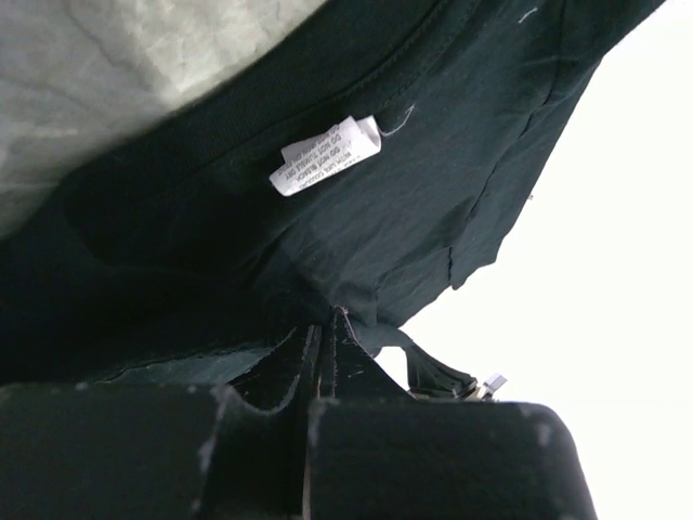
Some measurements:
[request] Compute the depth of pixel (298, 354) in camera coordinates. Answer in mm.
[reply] Looks like 96 mm.
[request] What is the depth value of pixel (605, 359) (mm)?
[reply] Around 803 mm.
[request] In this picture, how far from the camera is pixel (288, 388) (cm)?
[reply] 7.6 cm.
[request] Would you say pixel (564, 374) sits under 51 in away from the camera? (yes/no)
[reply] Yes
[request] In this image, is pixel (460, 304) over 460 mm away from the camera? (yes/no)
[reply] Yes
